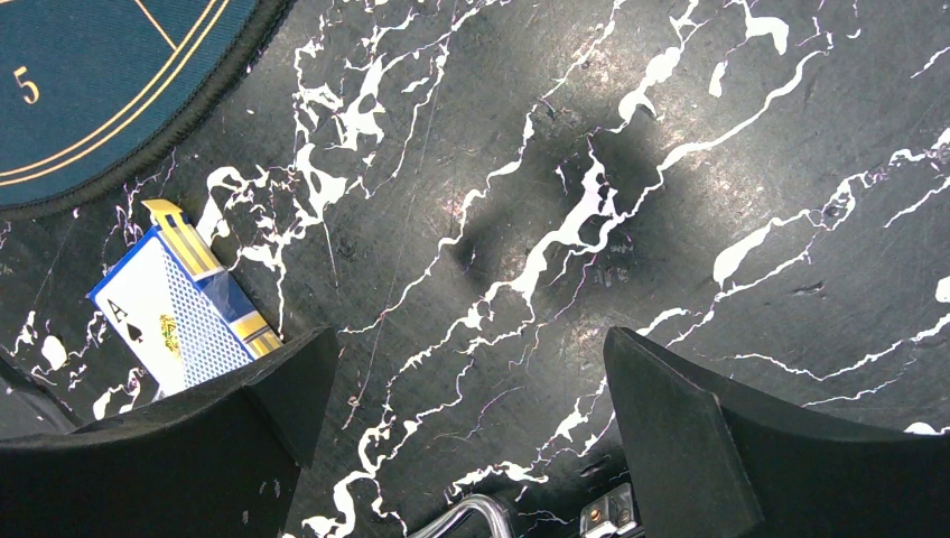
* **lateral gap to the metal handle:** right by 2 millimetres
